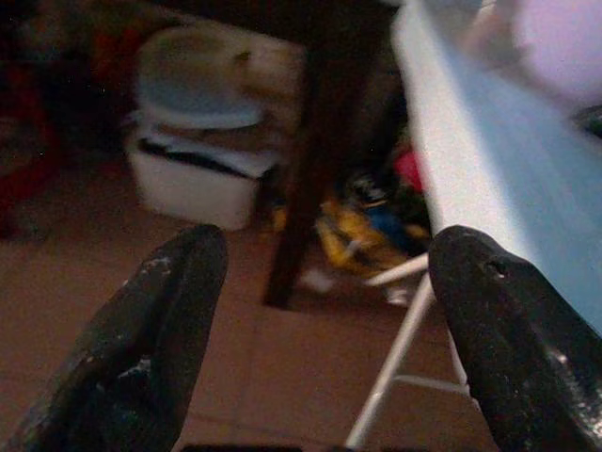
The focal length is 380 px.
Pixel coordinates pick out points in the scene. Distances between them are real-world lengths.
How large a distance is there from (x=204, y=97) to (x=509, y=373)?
929mm

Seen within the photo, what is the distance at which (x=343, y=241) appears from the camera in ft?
2.937

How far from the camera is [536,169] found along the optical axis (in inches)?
7.28

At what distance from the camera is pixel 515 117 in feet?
0.716

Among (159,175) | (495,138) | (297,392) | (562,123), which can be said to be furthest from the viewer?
(159,175)

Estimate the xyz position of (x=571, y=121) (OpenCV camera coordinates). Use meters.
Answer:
(0.166, -0.065, 0.237)

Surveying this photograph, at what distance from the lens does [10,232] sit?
2.734ft

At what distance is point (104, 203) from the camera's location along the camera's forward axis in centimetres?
92.6

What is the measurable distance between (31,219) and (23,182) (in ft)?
0.337

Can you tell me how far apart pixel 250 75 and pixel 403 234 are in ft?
1.807

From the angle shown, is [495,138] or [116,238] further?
[116,238]

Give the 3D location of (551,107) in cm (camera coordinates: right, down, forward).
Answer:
(15.6, -7.5, 24.1)

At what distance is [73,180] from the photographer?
3.124 feet

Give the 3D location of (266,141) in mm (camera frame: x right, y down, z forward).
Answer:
(-93, -203, 929)

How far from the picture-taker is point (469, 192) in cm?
17.7

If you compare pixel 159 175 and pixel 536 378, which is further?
pixel 159 175

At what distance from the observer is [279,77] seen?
96.1 cm

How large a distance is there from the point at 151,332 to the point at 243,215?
3.020 feet

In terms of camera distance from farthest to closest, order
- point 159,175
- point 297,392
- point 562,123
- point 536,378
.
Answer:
point 159,175, point 297,392, point 562,123, point 536,378

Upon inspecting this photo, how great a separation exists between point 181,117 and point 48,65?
1.191 ft

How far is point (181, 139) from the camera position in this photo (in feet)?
2.855

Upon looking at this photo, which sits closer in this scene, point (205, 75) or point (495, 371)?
point (495, 371)

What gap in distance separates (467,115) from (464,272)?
0.482ft
